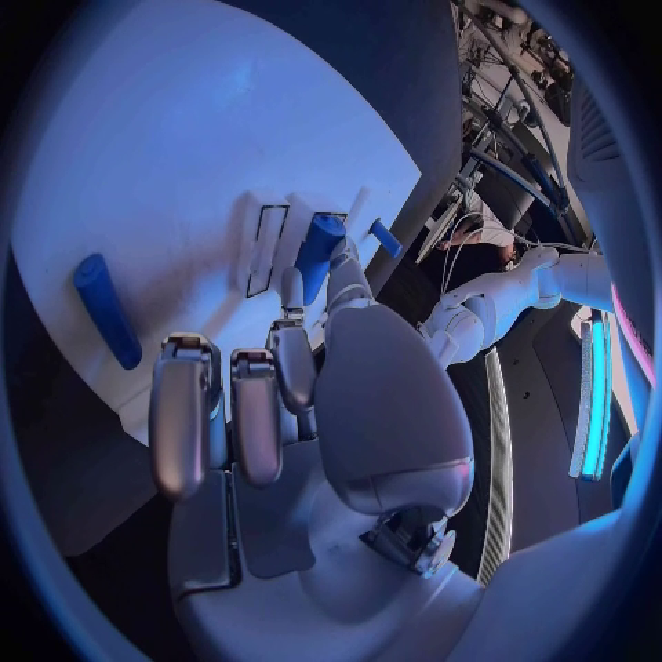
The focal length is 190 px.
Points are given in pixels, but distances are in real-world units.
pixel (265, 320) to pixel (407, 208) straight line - 30.0 cm
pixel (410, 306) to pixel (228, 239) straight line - 174.3 cm
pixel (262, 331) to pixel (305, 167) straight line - 13.7 cm
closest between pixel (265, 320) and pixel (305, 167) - pixel (305, 167)
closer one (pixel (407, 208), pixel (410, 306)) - pixel (407, 208)
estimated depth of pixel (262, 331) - 19.3 cm
